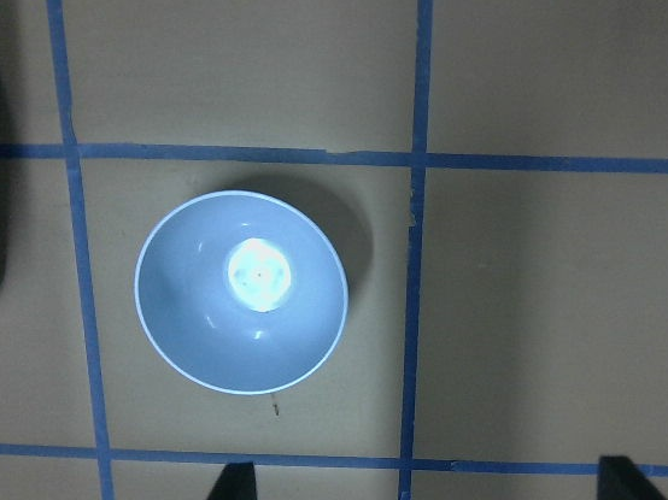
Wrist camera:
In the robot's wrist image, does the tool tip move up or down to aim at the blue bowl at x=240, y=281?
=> Up
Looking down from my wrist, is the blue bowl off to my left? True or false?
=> True
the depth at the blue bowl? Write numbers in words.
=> Forty-one centimetres
